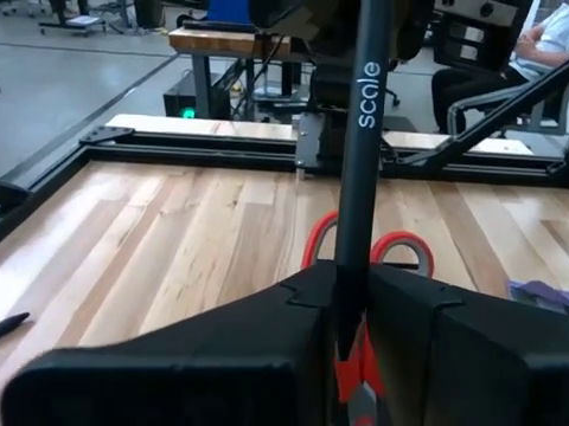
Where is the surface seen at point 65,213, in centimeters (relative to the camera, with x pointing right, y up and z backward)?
(-25.5, -0.1, -47.2)

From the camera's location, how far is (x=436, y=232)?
1.477ft

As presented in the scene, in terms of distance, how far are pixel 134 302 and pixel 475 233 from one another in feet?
1.257

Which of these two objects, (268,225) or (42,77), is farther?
(42,77)

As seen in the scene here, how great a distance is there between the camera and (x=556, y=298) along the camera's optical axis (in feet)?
1.099

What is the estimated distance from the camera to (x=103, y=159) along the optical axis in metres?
0.585

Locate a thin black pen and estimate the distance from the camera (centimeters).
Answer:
(356, 178), 9.8 centimeters

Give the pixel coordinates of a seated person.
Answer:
(561, 28)

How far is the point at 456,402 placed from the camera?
0.055m

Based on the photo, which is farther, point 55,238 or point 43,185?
point 43,185

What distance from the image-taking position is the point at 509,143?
65.1cm

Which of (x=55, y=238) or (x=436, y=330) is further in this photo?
(x=55, y=238)

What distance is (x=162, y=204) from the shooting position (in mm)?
493

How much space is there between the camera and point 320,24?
0.190m

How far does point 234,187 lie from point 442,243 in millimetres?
279

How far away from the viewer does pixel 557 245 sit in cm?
42.8

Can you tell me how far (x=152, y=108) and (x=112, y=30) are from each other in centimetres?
281.5

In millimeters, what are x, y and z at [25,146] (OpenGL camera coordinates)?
(-1645, 427, -2597)

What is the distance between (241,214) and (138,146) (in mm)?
225
